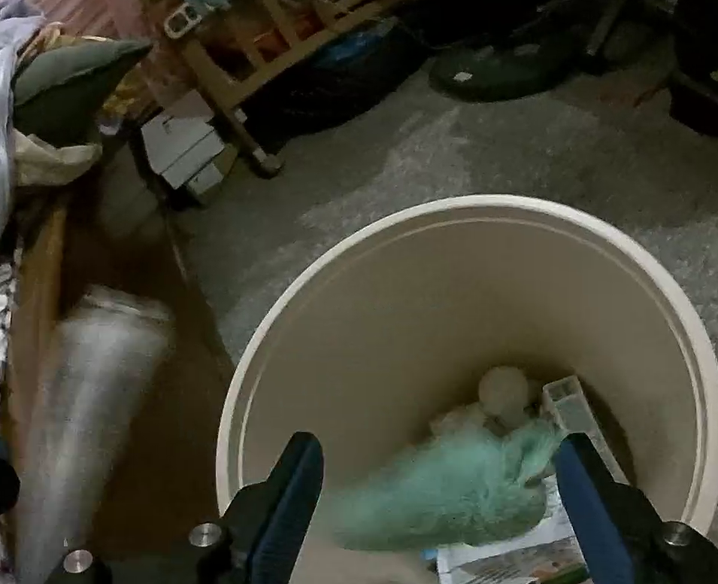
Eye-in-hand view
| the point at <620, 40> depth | 80.0 centimeters |
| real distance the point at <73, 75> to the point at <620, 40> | 101.9 centimeters |
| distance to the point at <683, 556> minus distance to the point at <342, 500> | -25.0 centimeters |
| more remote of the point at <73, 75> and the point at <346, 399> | the point at <73, 75> |
